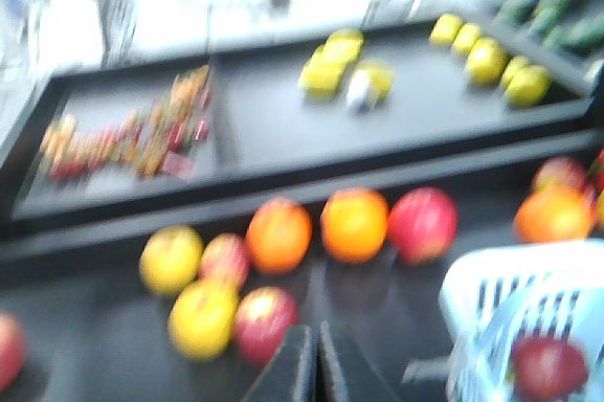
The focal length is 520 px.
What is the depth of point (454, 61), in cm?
137.9
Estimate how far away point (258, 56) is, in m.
1.455
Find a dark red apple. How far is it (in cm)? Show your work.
Position in the image: (549, 365)
Endpoints: (514, 374), (586, 364)
Size in pixels = √((586 − 514)² + (374 − 364)²) = 73 px
True size ≈ 7.1 cm
Distance from the camera = focal length × true size ÷ size in pixels = 520 × 7.1 ÷ 73 = 50.6 cm
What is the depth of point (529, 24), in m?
1.471
